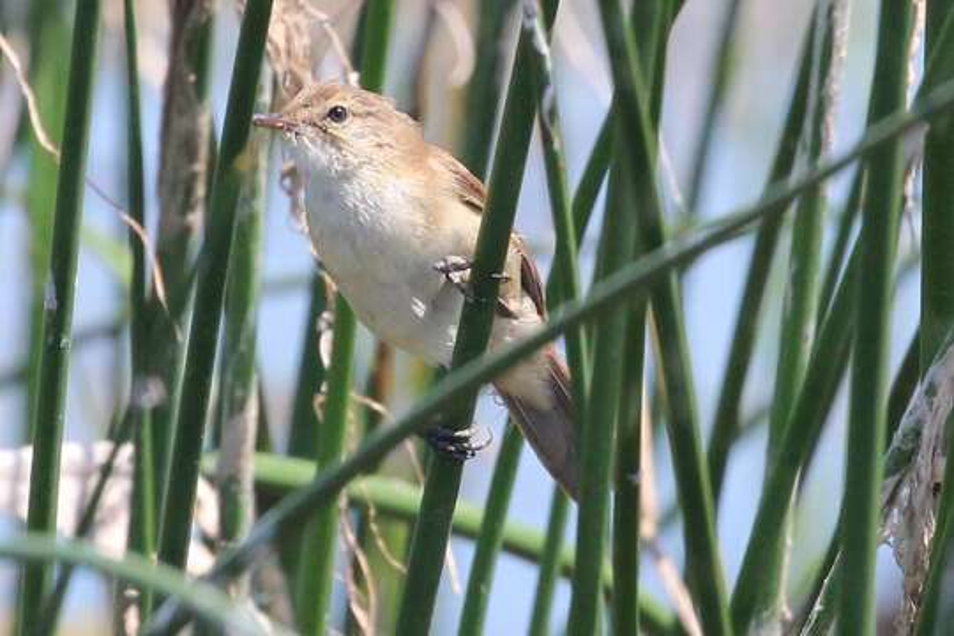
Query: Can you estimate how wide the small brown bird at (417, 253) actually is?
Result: 48 millimetres
